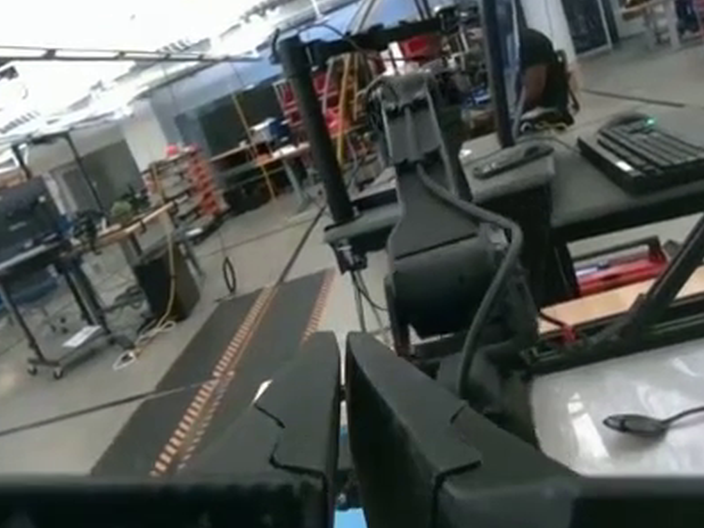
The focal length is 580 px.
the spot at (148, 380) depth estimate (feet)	11.3
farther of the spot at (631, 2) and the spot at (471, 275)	spot at (631, 2)
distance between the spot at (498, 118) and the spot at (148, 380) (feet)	9.4
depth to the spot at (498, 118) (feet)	4.3
